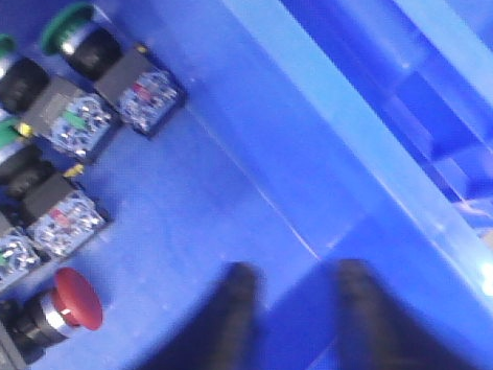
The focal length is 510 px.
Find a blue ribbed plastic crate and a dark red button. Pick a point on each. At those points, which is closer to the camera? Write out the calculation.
Blue ribbed plastic crate: pixel (455, 100), depth ≈ 21.2 cm
Dark red button: pixel (75, 299), depth ≈ 26.9 cm
Comparison: 21.2 < 26.9
Answer: blue ribbed plastic crate
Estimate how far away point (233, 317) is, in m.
0.095
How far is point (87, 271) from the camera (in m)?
0.300
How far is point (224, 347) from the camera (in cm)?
8.4
